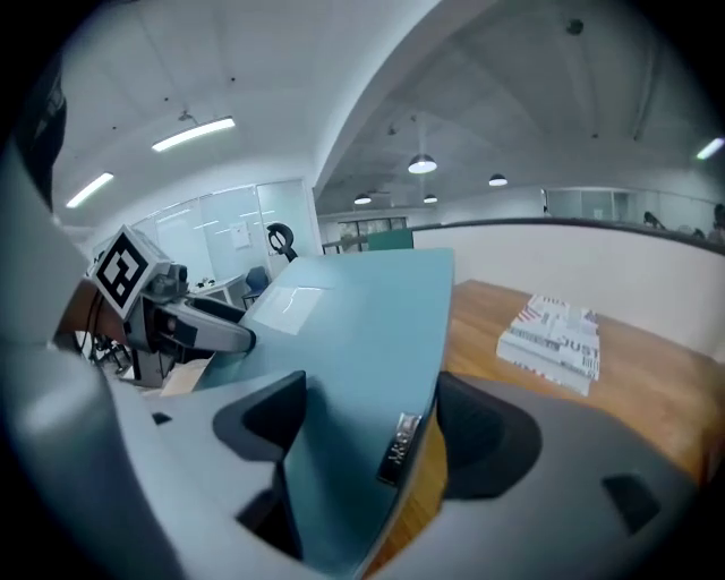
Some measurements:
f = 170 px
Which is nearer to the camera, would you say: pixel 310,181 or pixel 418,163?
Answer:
pixel 418,163
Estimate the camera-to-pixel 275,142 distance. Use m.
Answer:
2.40 m
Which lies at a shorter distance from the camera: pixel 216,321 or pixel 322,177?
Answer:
pixel 216,321
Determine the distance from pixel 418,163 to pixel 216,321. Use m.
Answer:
3.38 m
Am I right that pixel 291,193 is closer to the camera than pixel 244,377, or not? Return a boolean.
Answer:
false
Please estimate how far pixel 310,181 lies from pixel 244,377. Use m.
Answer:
3.68 m
